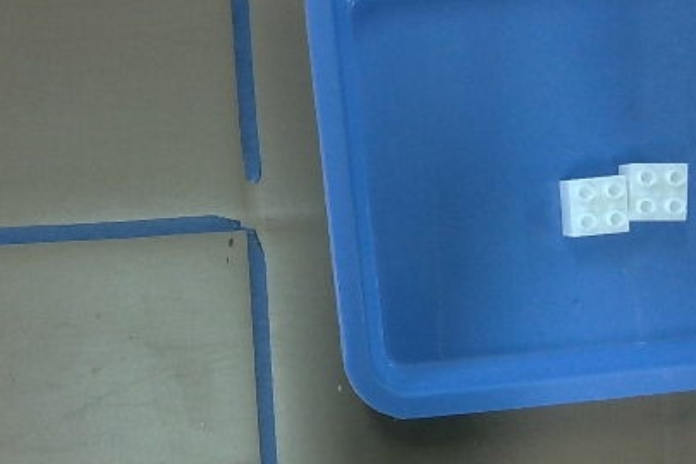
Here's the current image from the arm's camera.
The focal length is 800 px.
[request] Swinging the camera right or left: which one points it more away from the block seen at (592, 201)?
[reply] Left.
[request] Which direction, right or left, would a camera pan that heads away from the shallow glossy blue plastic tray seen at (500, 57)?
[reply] Left.
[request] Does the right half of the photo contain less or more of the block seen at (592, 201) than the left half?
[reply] More.
